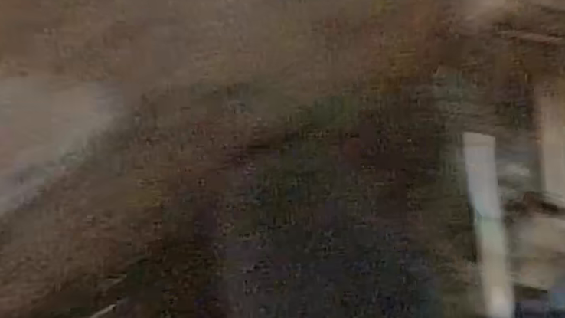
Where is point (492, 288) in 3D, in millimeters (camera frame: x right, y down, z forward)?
(247, 151, 641)

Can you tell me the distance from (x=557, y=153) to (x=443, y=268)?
0.611 ft

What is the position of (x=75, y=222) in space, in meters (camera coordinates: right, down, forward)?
(-0.150, 0.047, 0.448)

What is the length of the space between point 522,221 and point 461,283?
0.101 m

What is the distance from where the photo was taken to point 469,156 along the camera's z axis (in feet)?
2.138

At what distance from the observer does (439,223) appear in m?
0.664

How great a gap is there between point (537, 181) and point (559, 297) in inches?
5.19

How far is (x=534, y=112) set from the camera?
0.615m

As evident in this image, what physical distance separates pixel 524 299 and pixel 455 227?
11.3 cm

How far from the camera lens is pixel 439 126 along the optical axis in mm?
656

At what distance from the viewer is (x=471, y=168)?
2.139ft

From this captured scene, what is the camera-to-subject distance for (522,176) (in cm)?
63.0

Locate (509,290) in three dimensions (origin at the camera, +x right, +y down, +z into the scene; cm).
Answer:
(26.4, 15.1, 63.4)

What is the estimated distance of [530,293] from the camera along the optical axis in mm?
625

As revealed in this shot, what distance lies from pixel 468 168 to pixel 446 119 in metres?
0.064

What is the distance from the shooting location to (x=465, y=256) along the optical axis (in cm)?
65.4

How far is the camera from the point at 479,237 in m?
0.650
